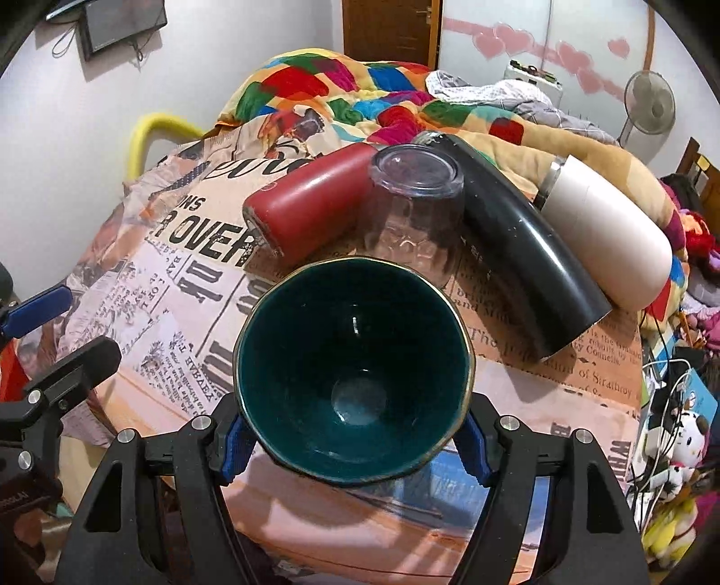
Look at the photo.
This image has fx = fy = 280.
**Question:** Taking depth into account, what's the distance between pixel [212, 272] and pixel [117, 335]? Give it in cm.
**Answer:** 11.6

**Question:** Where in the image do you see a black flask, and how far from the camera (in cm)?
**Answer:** [521, 253], 14.0 cm

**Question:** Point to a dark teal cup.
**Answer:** [356, 365]

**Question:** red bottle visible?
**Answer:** yes

